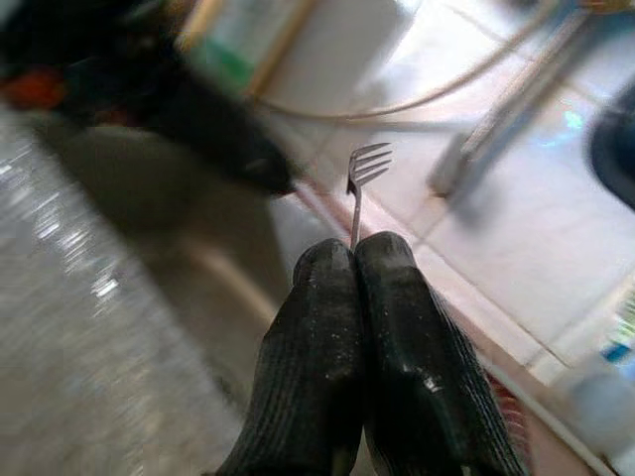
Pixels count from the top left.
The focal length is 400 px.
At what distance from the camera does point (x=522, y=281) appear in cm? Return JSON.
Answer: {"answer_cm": 46.2}
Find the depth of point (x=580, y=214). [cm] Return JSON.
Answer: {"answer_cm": 43.6}
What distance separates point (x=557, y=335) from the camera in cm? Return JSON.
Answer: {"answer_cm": 45.0}
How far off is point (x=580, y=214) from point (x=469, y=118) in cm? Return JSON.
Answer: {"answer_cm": 16.2}
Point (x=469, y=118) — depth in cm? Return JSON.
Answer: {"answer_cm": 47.3}
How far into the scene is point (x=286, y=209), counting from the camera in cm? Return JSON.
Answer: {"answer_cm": 48.0}
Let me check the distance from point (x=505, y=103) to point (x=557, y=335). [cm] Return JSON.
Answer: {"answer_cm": 26.9}
